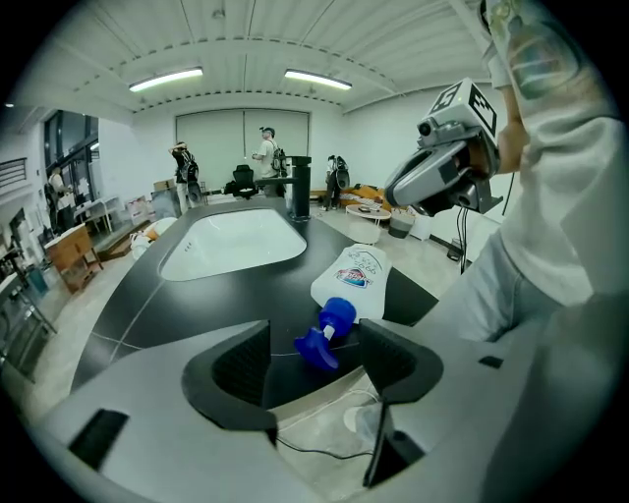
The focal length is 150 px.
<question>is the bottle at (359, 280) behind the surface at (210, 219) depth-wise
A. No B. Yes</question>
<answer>A.</answer>
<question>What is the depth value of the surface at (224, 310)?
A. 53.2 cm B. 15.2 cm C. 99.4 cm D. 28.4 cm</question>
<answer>B.</answer>
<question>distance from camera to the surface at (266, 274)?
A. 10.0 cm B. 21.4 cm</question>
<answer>B.</answer>
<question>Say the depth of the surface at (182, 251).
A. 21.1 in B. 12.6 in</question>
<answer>B.</answer>
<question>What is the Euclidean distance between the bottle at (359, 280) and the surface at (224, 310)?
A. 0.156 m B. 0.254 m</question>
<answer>A.</answer>
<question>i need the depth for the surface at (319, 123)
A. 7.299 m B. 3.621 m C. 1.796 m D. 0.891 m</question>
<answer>B.</answer>
